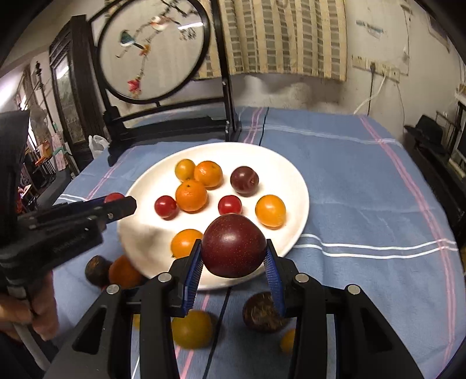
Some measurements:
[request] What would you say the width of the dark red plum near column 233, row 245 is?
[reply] about 4 cm
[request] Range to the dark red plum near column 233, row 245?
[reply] about 10 cm
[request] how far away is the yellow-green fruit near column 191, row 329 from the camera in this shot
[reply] about 11 cm
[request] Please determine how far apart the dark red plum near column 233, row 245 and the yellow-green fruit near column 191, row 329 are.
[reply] about 9 cm
